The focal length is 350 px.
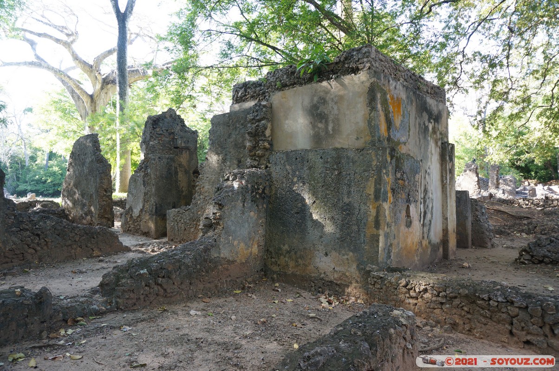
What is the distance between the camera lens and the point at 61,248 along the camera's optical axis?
7027 mm

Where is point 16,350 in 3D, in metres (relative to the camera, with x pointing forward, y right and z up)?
(3.17, -2.40, -1.50)

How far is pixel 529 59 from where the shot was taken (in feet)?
32.1

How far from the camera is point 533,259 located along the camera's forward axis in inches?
248

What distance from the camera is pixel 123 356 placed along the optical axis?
314cm

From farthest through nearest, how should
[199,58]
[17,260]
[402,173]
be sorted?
[199,58], [17,260], [402,173]

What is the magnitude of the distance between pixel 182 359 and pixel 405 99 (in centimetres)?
465

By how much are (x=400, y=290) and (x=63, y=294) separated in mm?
4604

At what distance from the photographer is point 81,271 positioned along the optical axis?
20.8 feet

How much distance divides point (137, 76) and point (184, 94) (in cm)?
1346

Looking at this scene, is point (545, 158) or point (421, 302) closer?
point (421, 302)

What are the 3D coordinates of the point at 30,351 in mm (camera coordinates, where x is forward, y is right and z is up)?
(3170, -2264, -1513)

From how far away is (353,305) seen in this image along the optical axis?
15.4 feet

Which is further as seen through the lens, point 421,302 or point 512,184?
point 512,184

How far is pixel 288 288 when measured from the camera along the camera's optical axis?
541 cm

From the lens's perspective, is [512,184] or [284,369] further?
[512,184]

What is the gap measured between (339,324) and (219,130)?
503cm

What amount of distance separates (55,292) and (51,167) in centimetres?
3602

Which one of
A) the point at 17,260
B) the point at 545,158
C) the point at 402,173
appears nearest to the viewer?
the point at 402,173

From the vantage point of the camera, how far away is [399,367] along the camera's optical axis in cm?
285

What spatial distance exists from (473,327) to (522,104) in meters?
9.52

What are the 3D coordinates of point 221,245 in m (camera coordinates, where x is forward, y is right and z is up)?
(5.04, -0.84, -0.87)

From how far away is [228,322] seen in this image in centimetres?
407
